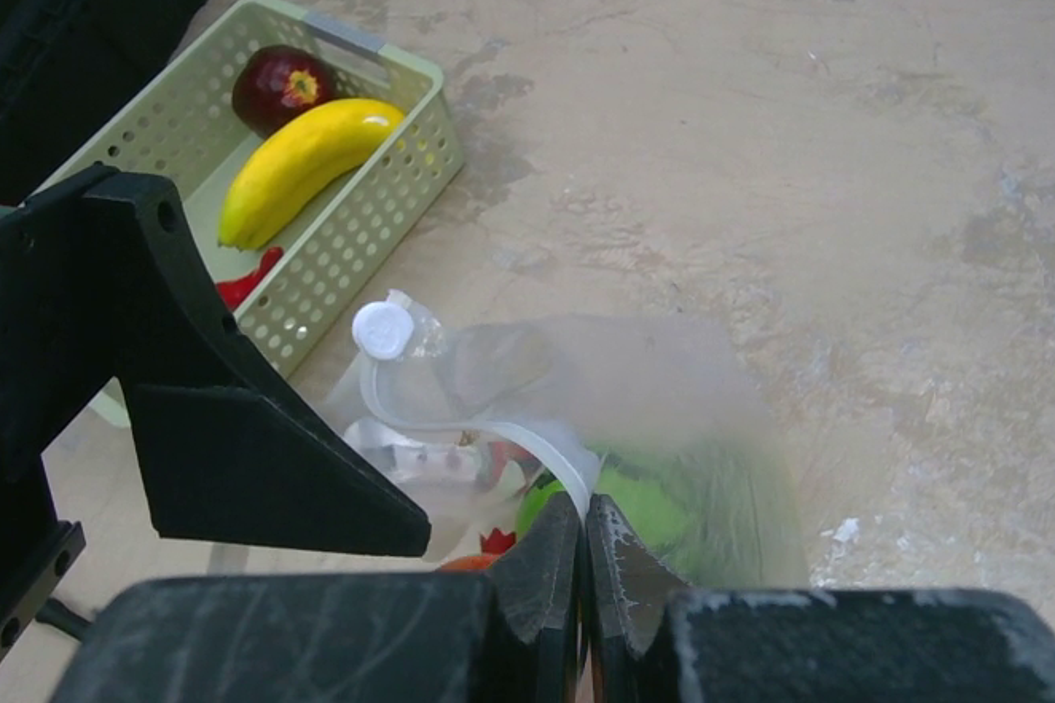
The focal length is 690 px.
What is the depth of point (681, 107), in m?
0.525
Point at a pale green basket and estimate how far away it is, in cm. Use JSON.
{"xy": [176, 136], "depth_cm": 52.3}
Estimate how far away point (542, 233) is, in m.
0.495
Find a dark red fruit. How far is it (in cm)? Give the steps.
Location: (284, 86)
Edge pixels: (235, 109), (319, 61)
Size in the image = sqrt((319 - 235)**2 + (109 - 61)**2) = 97 px
Physical size ~ 7.4 cm
Distance from the camera = focal length * physical size / size in the image = 690 * 7.4 / 97 = 52.6 cm
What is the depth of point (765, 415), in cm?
41.6
